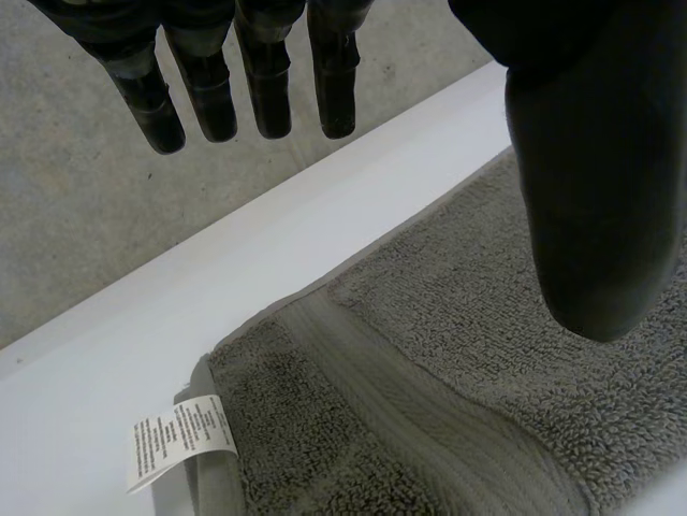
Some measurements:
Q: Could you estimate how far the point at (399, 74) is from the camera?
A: Around 726 millimeters.
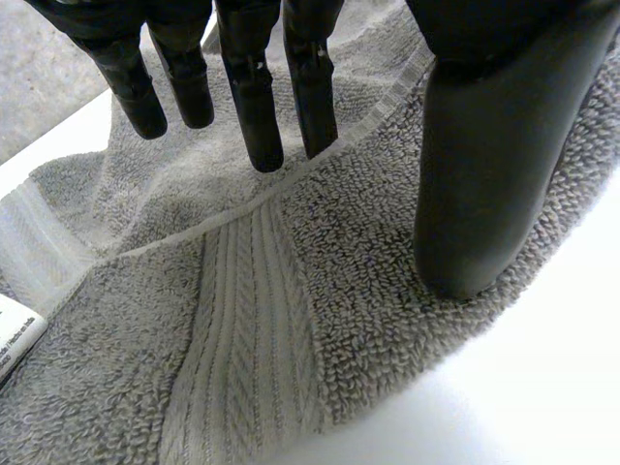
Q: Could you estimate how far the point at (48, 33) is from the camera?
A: Around 559 millimeters.
